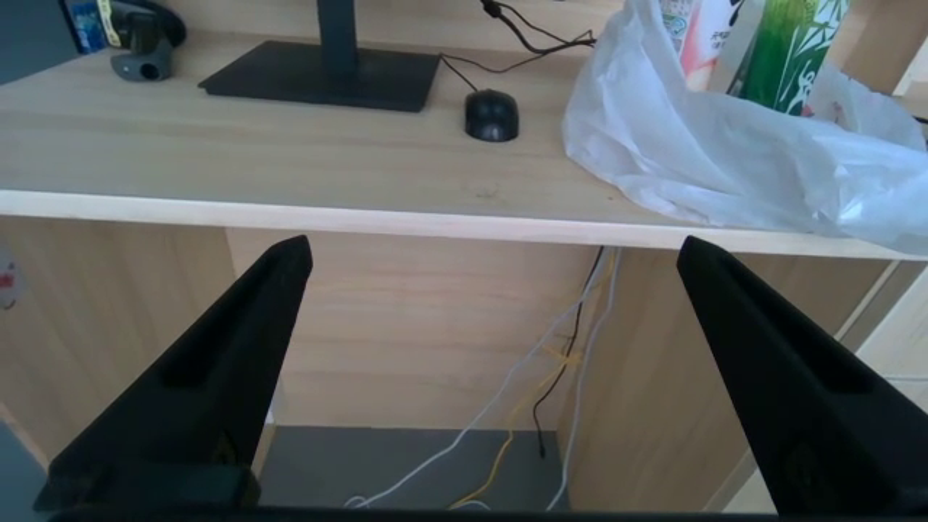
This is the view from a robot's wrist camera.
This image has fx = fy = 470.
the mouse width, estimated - 4.9 cm
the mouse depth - 43.4 cm
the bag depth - 31.2 cm
